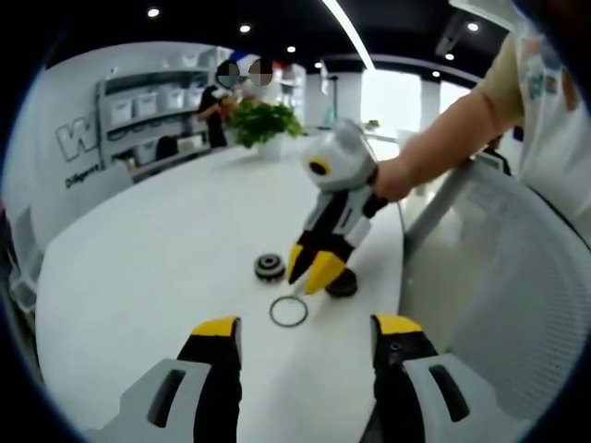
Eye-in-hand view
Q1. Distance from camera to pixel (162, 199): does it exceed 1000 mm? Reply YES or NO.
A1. NO

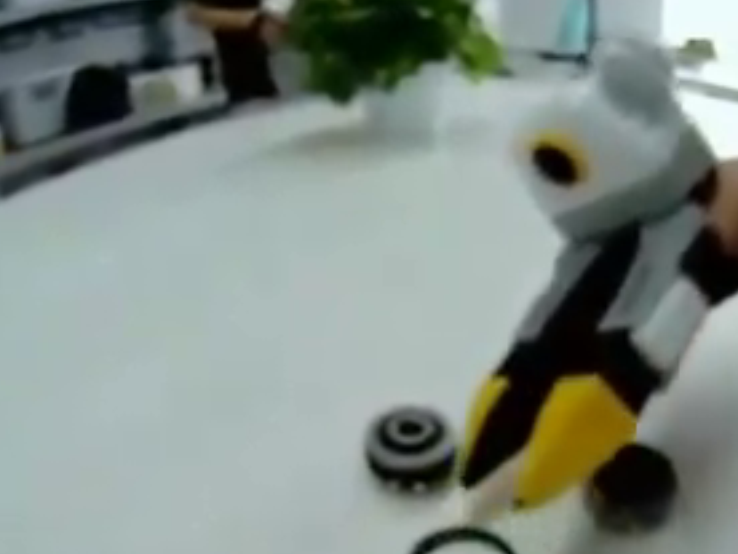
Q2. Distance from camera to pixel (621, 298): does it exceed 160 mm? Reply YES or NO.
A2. YES

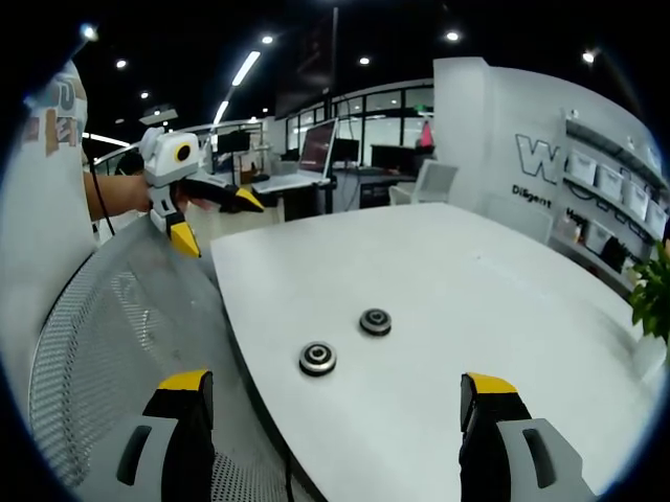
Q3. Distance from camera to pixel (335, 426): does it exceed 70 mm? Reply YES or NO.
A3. YES

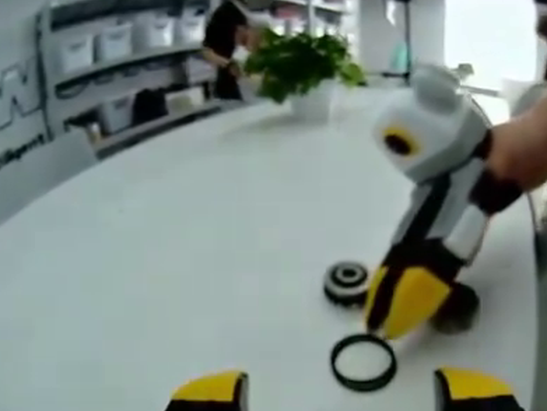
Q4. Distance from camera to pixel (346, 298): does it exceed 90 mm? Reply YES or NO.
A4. YES

